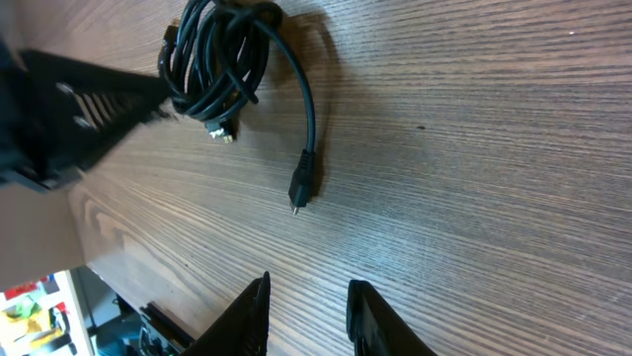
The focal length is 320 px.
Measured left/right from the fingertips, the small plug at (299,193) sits 0.011 metres left.
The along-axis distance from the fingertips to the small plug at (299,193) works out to 0.140 metres.
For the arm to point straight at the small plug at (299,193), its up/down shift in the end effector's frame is 0.039 metres down.
